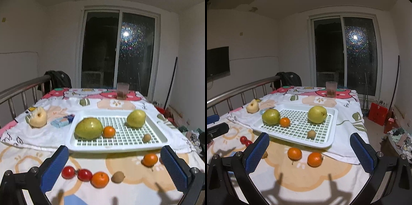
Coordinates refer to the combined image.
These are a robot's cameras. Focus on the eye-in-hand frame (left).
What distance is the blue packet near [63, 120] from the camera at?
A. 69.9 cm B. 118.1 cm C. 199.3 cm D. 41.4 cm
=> D
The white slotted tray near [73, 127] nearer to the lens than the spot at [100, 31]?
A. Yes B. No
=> A
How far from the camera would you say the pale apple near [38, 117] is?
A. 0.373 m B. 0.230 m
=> A
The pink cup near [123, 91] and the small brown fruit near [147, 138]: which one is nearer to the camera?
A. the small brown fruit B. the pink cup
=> A
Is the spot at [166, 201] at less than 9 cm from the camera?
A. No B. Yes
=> A
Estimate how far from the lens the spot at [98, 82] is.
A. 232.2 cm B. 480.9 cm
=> A
